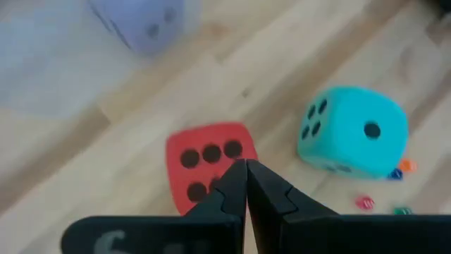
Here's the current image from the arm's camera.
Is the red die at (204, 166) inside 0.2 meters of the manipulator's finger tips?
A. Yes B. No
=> A. Yes
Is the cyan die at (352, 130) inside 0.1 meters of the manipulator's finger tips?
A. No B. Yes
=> A. No
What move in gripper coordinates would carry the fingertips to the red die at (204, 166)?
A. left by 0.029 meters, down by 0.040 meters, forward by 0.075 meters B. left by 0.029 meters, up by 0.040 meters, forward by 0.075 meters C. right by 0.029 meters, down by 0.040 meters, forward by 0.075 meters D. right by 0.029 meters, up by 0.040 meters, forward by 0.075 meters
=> A. left by 0.029 meters, down by 0.040 meters, forward by 0.075 meters
